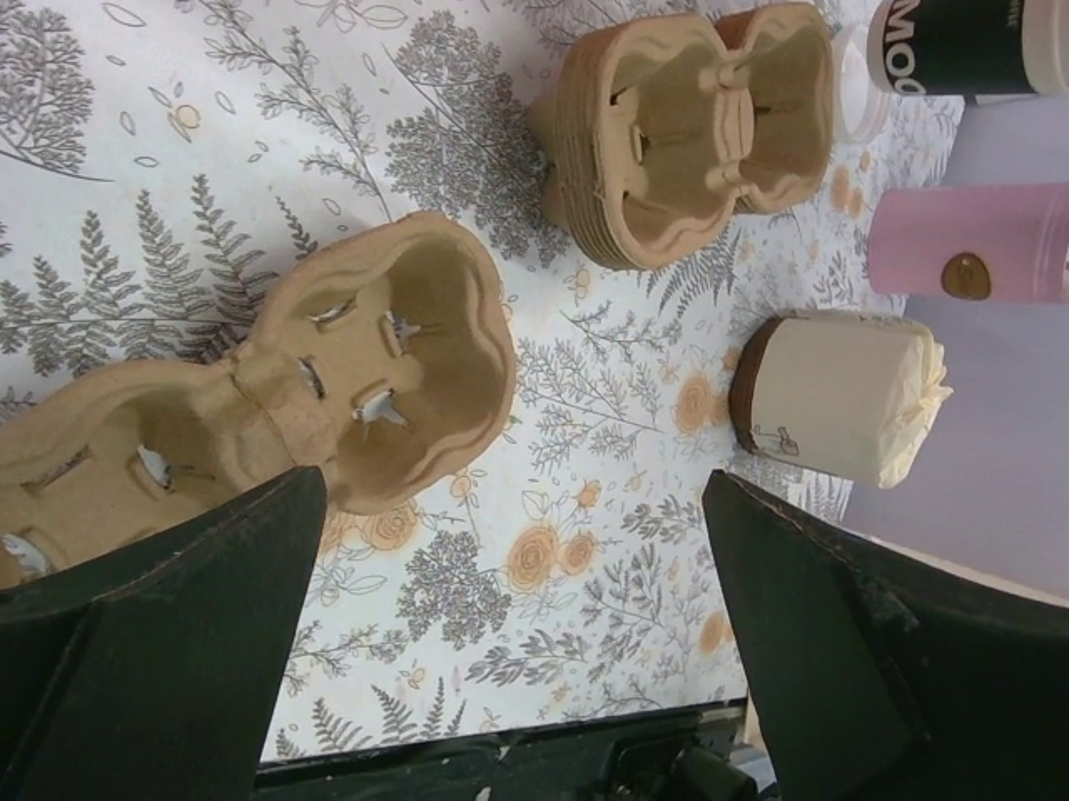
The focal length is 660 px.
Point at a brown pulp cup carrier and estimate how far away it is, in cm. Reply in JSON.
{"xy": [373, 371], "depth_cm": 28.7}
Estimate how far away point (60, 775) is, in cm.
6.9
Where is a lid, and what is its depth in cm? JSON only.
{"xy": [862, 107], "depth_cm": 53.6}
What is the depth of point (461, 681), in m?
0.36
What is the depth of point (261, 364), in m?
0.22
